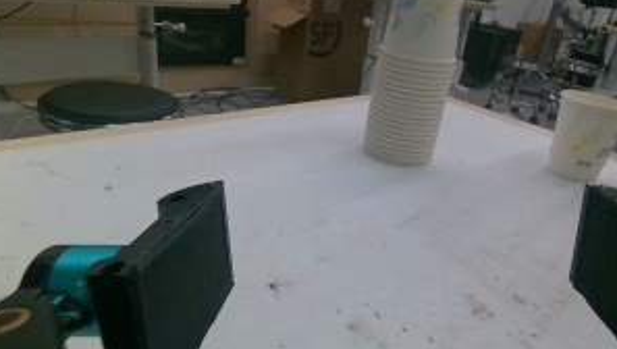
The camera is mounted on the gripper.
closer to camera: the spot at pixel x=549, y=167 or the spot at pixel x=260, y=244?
The spot at pixel x=260, y=244 is closest.
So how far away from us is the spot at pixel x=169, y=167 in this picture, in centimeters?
Estimated at 37.3 centimeters.
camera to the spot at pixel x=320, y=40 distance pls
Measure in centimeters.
I'd say 268.4 centimeters.
